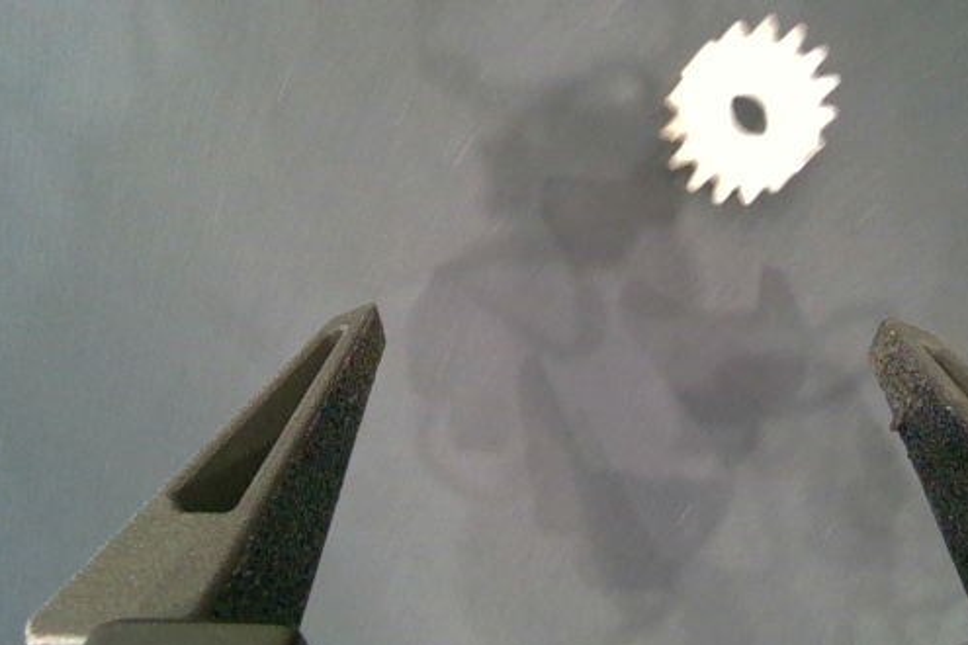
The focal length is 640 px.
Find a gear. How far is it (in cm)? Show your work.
Position in the image: (751, 65)
Opposite edges: (693, 166), (806, 53)
Span in the image = sqrt((806 - 693)**2 + (166 - 53)**2) = 160 px
True span ~ 4.2 cm
Distance = focal length * true span / span in the image = 640 * 4.2 / 160 = 16.8 cm
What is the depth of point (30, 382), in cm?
21.3
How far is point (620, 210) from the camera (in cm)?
20.2
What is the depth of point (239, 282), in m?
0.204
